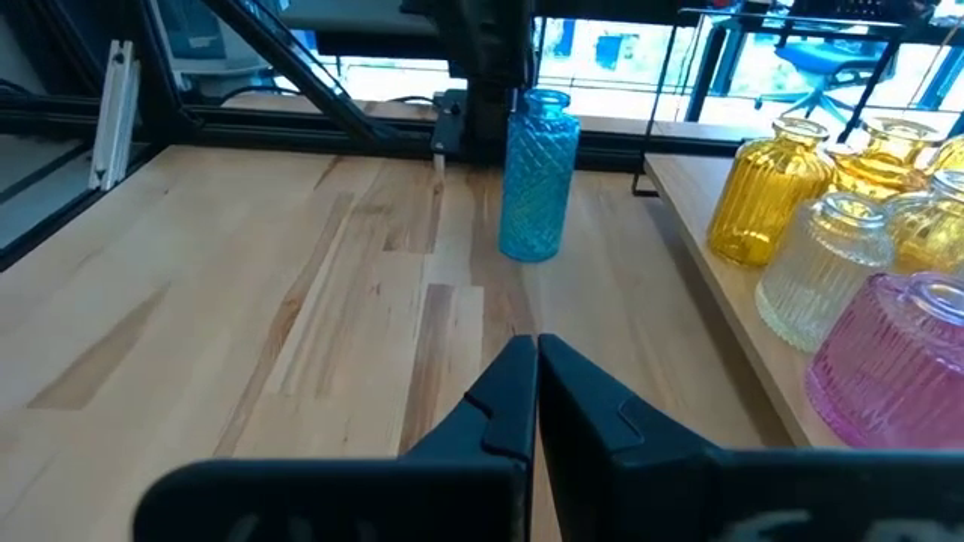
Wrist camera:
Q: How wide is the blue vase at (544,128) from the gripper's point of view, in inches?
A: 2.0 in.
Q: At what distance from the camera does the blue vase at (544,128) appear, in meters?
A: 0.352 m.
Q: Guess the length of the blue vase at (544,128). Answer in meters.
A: 0.137 m.
